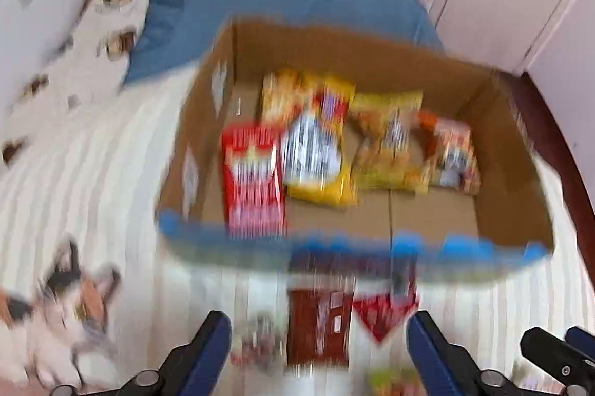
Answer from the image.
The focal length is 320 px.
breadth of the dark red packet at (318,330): 0.06 m
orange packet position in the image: (454,155)
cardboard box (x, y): (511,171)
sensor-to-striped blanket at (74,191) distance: 0.29 m
